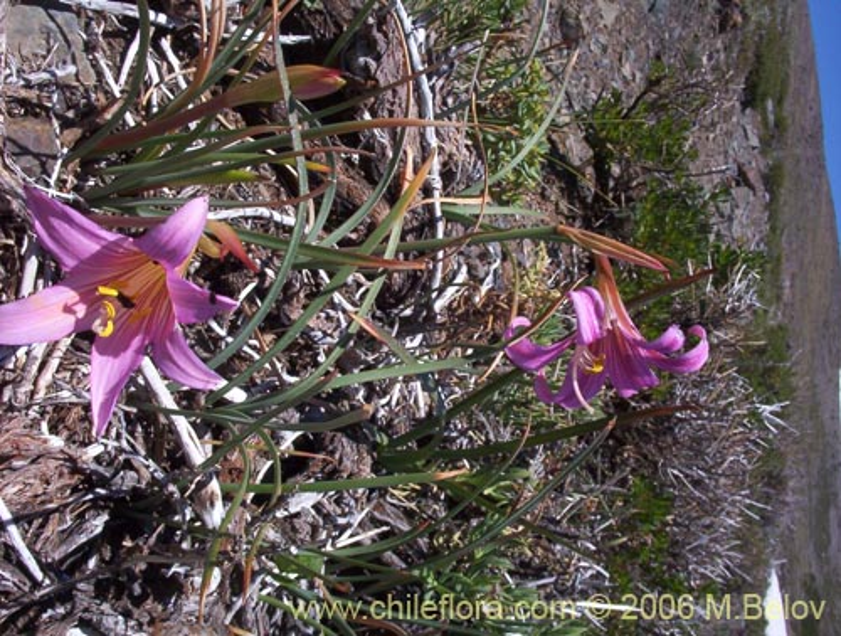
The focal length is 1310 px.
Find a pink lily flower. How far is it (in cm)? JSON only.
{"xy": [604, 349], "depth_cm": 41.8}
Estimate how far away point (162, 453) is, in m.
0.411
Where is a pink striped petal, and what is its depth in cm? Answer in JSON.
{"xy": [71, 233], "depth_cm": 32.0}
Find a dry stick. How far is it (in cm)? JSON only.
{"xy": [189, 448], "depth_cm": 39.7}
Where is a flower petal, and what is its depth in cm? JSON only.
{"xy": [113, 369], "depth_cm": 34.4}
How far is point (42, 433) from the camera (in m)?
0.380
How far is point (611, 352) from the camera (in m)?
0.420
